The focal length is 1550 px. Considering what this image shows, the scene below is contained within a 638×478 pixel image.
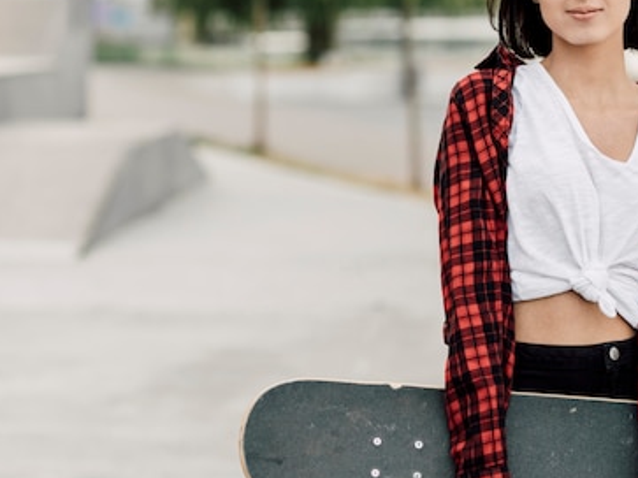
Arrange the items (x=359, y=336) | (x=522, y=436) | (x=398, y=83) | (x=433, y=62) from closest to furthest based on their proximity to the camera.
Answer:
1. (x=522, y=436)
2. (x=359, y=336)
3. (x=398, y=83)
4. (x=433, y=62)

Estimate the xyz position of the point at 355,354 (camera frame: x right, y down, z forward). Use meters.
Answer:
(0.16, 0.49, 6.65)

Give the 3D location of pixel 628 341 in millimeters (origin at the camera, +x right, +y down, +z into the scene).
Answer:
(428, 143, 2126)

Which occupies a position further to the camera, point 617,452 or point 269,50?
point 269,50

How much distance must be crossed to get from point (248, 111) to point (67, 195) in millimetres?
14763

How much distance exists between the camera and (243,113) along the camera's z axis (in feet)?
80.9

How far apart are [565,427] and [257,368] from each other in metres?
4.45

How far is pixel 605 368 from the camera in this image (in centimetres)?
211

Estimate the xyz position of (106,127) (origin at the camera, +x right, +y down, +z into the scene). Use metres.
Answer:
(-1.69, -0.89, 12.38)

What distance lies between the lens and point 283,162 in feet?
54.7

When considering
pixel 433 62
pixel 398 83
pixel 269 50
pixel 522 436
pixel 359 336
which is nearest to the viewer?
pixel 522 436

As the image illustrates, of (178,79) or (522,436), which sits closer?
(522,436)

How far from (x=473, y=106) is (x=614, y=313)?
1.11 feet

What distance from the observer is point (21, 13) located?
16.5 meters

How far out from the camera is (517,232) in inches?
81.8

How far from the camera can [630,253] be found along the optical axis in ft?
6.88

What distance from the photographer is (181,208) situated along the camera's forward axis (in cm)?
1192

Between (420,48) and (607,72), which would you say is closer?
(607,72)

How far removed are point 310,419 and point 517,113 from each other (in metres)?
0.51

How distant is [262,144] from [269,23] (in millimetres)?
22671

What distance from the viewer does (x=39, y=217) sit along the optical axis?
1001 cm

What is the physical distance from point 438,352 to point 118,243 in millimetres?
3852

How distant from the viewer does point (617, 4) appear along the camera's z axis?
2129mm
